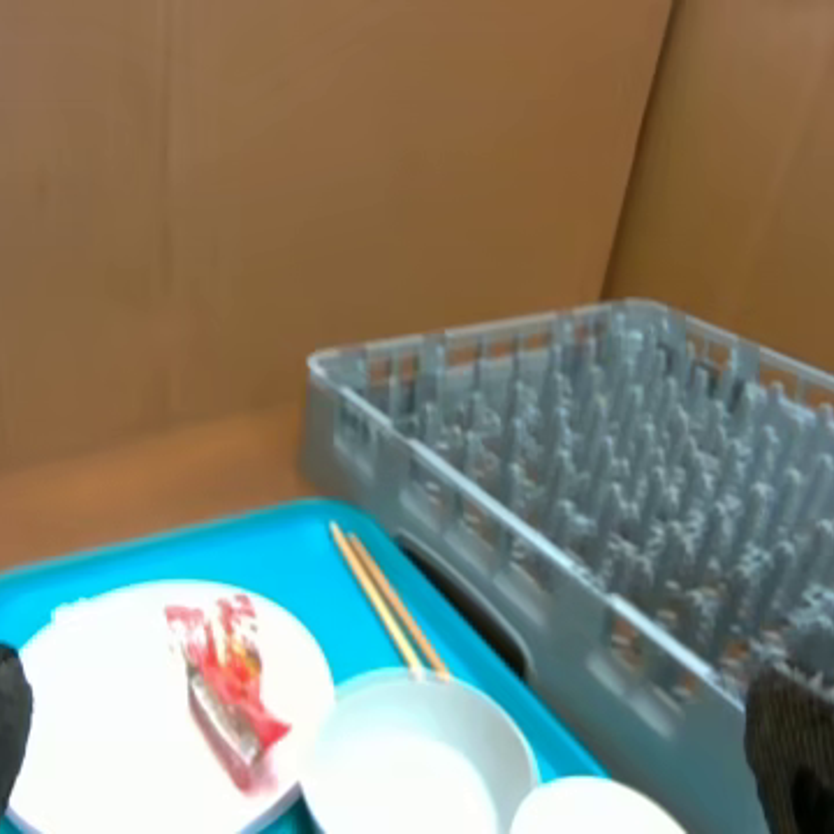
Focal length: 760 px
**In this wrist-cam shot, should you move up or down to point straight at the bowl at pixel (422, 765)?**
Down

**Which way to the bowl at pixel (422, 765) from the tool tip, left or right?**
Right

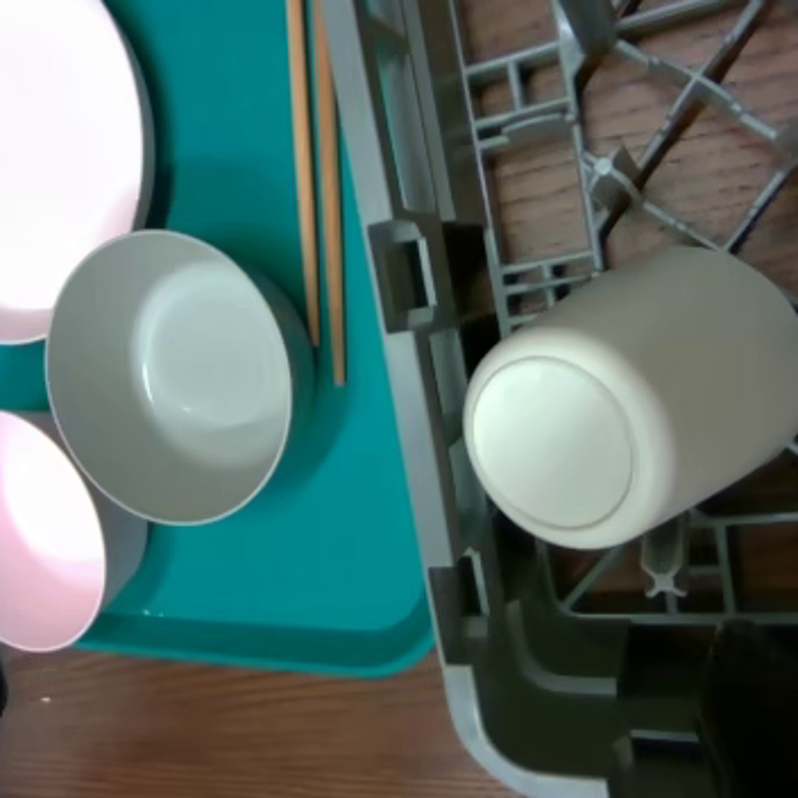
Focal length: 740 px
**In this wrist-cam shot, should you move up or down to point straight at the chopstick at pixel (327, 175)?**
Up

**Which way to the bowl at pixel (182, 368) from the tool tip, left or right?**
Left

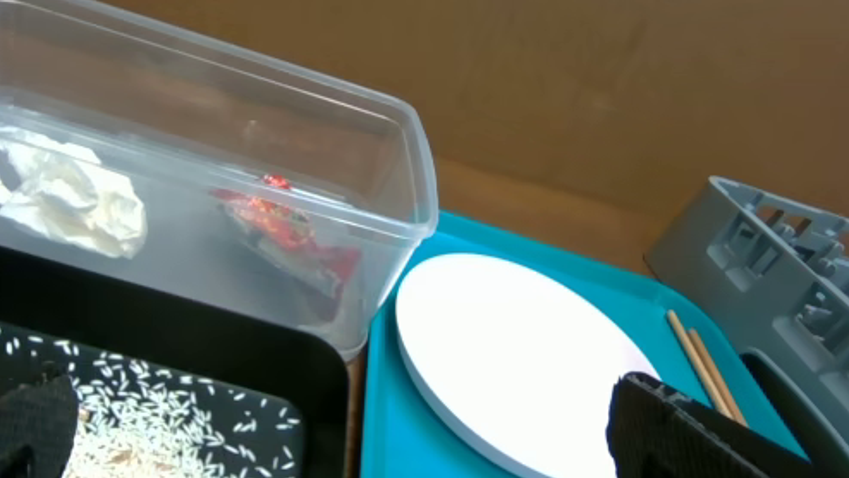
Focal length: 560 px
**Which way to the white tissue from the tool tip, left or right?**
Left

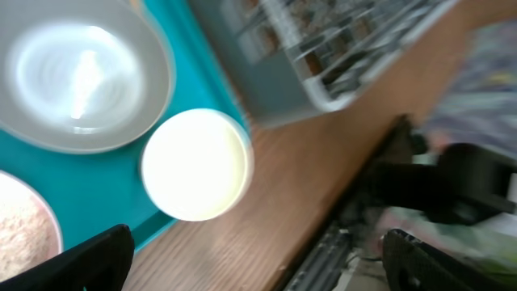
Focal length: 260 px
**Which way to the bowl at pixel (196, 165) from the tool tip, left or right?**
Left

